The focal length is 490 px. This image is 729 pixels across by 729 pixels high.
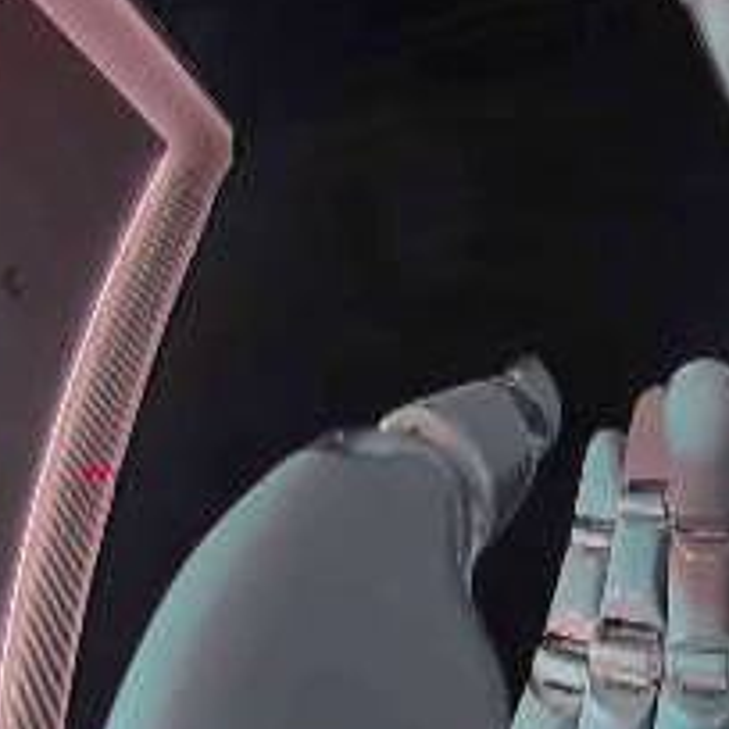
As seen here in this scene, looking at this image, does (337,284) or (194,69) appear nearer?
(337,284)

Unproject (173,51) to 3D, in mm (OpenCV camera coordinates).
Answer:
(-757, -1001, 1789)

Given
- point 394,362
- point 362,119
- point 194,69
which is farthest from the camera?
point 194,69

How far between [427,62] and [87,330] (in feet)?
3.808

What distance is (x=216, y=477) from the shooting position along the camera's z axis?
1091 millimetres

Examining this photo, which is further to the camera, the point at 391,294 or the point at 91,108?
the point at 91,108

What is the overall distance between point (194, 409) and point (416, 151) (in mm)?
742

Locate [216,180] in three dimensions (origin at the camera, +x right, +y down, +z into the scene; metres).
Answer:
(-0.578, -0.586, 1.883)

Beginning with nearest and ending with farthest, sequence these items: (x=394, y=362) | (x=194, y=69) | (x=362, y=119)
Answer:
1. (x=394, y=362)
2. (x=362, y=119)
3. (x=194, y=69)

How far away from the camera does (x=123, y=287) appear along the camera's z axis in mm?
1562

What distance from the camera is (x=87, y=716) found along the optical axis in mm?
1009

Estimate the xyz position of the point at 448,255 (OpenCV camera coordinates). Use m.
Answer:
(0.152, -0.167, 0.919)

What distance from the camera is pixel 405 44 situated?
1.359 metres

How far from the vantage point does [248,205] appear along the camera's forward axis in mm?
1558

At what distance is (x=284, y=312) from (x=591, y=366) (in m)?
0.738

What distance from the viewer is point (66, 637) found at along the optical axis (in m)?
1.110

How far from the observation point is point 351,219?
1157 mm

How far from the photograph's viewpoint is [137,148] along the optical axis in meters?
1.711

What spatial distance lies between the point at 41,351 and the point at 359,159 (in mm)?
990

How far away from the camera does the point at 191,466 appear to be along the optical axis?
3.845 feet

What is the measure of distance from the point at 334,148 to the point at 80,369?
35.04 inches

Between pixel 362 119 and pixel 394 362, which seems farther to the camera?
pixel 362 119

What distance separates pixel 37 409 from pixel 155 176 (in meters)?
0.815
